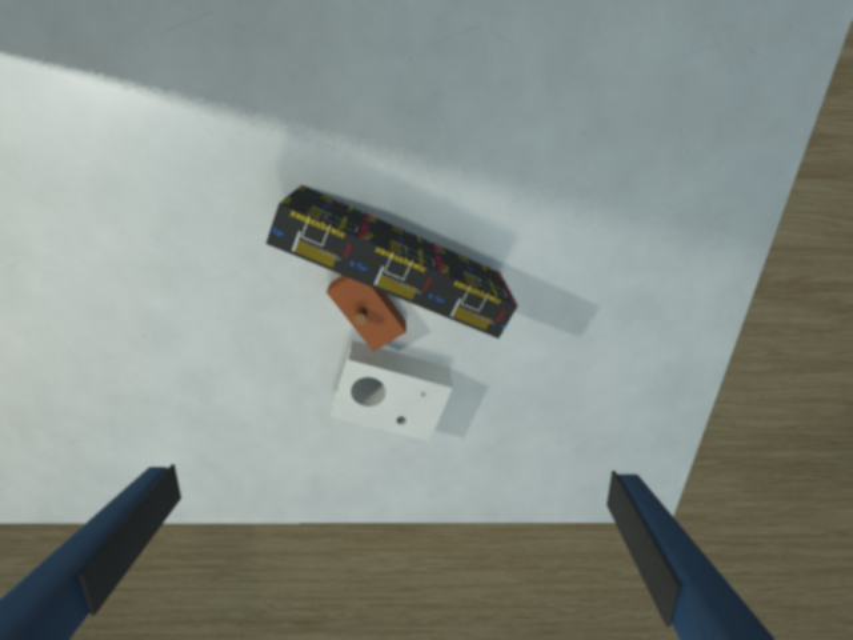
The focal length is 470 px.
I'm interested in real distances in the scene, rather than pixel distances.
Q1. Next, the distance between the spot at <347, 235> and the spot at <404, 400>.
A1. about 17.9 cm

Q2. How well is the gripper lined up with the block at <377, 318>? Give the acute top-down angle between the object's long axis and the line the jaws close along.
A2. about 57 degrees

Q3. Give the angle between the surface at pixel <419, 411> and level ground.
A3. about 0 degrees

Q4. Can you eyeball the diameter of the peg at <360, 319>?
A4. about 1.1 cm

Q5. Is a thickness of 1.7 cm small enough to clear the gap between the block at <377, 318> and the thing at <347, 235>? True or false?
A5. false

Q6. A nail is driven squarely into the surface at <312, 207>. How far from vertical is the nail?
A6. about 90 degrees

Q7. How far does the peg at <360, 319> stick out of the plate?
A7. about 1.6 cm

